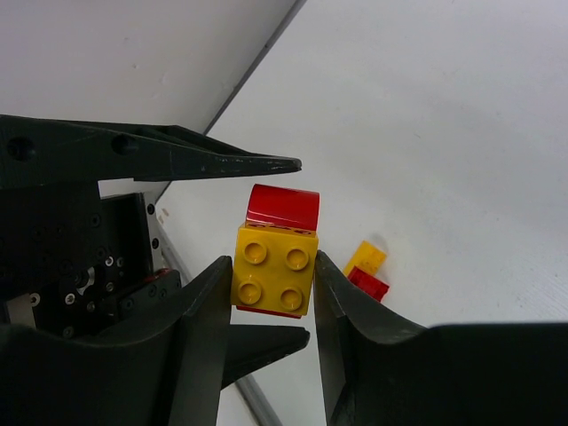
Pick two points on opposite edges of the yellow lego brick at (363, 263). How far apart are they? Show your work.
Real size ≈ 3.7 cm
Edge pixels: (353, 256), (377, 272)
Apparent size = √((377 - 353)² + (272 - 256)²) = 29 px
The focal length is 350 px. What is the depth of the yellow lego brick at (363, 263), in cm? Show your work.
Distance from the camera = focal length × real size / apparent size = 350 × 3.7 / 29 = 44.7 cm
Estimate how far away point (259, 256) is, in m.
0.138
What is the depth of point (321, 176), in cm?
56.0
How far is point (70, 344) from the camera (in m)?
0.042
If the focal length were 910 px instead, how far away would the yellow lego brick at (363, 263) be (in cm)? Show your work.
Distance from the camera = focal length × real size / apparent size = 910 × 3.7 / 29 = 116.1 cm
